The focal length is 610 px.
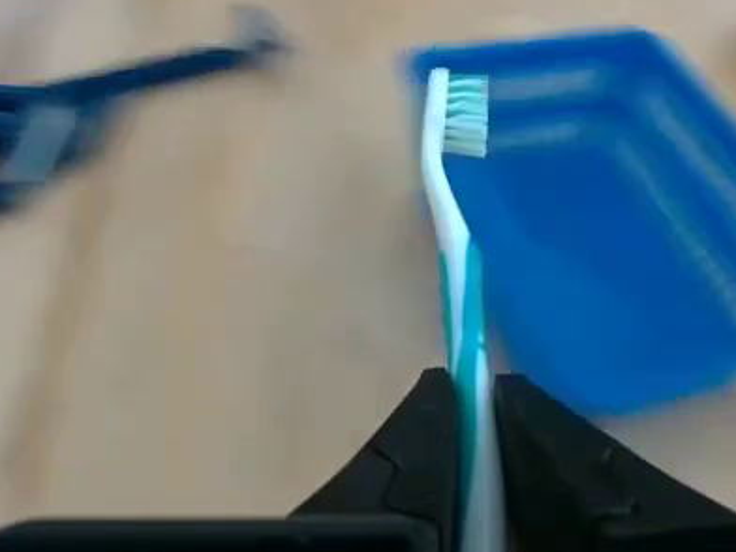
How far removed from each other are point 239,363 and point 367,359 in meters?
0.045

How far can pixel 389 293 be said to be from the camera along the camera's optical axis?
23.5 cm

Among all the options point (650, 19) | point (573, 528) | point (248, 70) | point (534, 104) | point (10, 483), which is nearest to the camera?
point (573, 528)

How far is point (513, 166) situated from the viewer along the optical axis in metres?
0.278

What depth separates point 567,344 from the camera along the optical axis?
22.2cm

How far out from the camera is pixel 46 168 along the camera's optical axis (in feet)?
0.845

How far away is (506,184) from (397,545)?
25.0 centimetres

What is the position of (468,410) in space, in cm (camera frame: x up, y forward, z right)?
(-2.2, 9.6, 1.6)

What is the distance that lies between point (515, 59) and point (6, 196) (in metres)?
0.209

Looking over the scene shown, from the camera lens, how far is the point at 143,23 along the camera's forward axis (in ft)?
1.063

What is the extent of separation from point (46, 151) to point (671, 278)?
0.263 metres

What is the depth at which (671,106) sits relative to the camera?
0.243m

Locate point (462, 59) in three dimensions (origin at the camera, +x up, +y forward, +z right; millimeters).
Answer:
(85, 238, 38)

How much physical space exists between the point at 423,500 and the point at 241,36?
310 millimetres

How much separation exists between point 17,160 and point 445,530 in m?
0.250

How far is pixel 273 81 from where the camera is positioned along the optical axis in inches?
11.98

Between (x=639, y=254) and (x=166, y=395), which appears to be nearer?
(x=166, y=395)

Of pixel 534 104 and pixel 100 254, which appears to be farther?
pixel 534 104

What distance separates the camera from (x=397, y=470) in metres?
0.067

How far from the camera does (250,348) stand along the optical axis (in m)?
0.218

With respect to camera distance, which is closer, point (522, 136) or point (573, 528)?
point (573, 528)

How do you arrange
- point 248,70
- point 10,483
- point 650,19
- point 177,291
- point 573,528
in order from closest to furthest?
point 573,528, point 10,483, point 177,291, point 248,70, point 650,19

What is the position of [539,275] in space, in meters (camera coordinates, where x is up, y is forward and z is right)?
(0.000, 0.242, 0.070)
